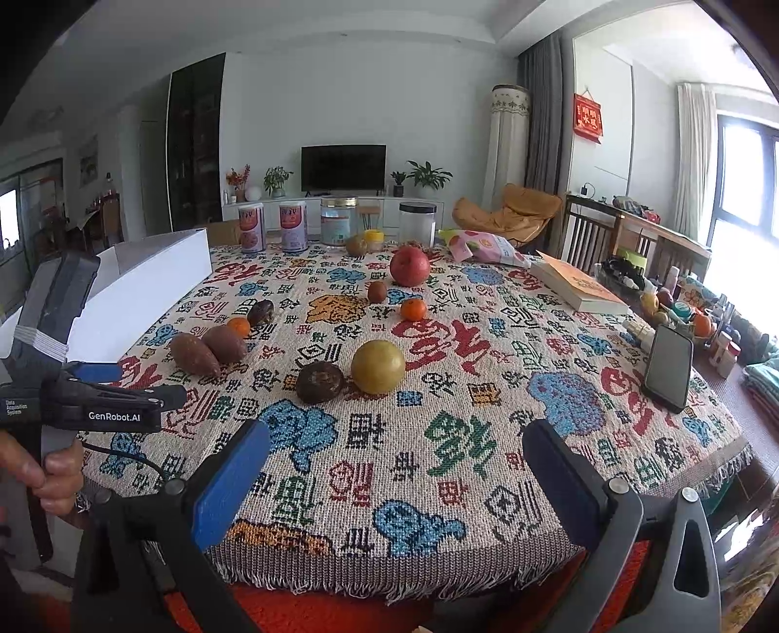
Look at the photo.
Question: Find the distance between the yellow-green fruit seen at (380,361) and the camera. Give it in millimetres. A rough figure will do.
Answer: 263

Question: Give me the range from the camera to the white box seen at (141,278). Give it in millimetres. A rough figure will do.
Answer: 322

Question: How wide does the hand have to open to take the yellow-green fruit seen at (380,361)? Give it in millimetres. A rough figure will do.
Answer: 49

Question: Based on this photo, what's the distance between the white box seen at (141,278) and the book seen at (583,293)? Give it in millimetres. A rough figure will do.
Answer: 732

Question: From this vantage point, how far off is the dark brown fruit seen at (193,357)? Give it in millimetres. A rough figure will do.
Answer: 267

